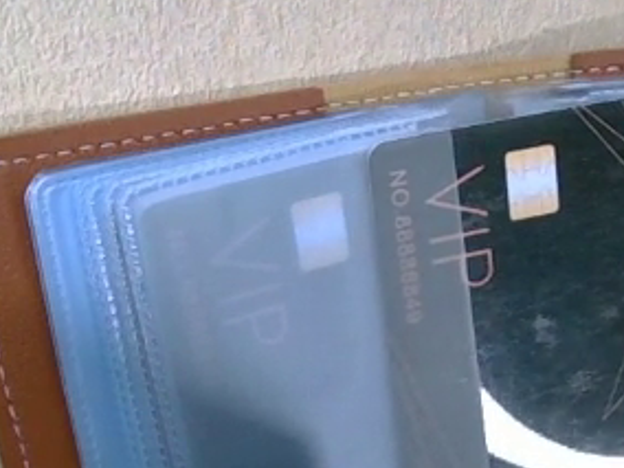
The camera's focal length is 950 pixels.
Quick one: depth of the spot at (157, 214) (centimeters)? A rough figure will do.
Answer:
About 14 cm.
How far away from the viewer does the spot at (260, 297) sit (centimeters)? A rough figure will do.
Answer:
It's 14 cm away.
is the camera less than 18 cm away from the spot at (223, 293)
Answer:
Yes
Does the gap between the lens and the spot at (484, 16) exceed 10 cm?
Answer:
Yes
